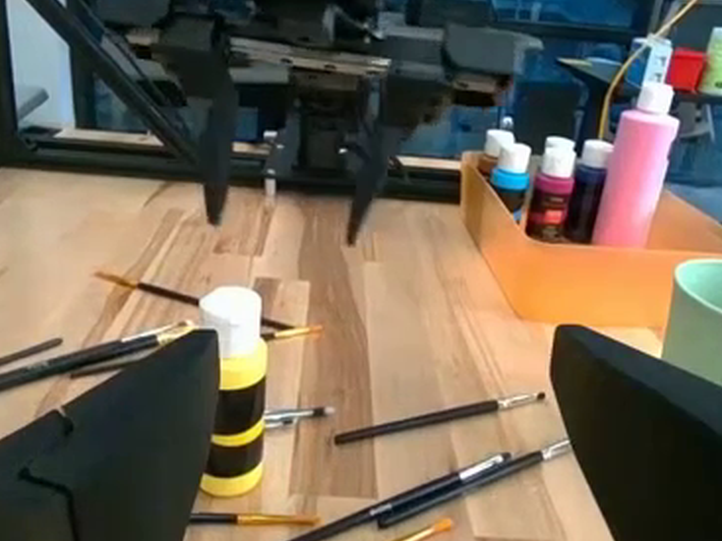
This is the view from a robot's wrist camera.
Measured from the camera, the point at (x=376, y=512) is 306 mm away.
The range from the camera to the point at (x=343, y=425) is 365 mm.
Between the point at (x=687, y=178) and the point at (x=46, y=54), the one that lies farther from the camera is the point at (x=687, y=178).
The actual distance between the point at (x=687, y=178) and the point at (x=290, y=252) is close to 3619 mm.
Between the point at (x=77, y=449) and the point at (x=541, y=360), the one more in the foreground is the point at (x=77, y=449).
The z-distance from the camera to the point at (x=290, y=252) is 566 mm.
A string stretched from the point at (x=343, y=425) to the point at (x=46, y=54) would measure 2251 mm.
